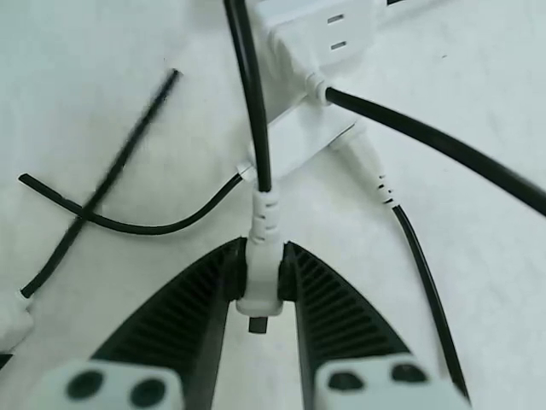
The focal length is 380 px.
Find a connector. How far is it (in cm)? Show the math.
Pixel: (260, 302)
Edges: (246, 252), (282, 252)
Span in the image = 282 − 246 = 36 px
Real span ≈ 1.2 cm
Distance = focal length × real span ÷ span in the image = 380 × 1.2 ÷ 36 = 12.7 cm
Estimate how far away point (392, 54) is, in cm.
18.0
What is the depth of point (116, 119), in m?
0.193
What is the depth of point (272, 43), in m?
0.156
